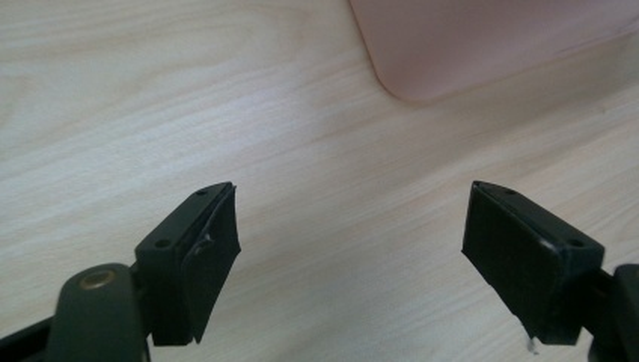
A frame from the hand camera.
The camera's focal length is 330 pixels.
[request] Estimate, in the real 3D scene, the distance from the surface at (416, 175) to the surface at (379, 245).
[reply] 1.7 inches
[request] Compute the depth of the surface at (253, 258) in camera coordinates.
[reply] 6.1 inches
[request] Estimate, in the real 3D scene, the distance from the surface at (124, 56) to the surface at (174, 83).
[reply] 0.9 inches
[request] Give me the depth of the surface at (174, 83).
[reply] 5.8 inches
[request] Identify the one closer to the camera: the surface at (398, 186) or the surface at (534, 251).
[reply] the surface at (534, 251)
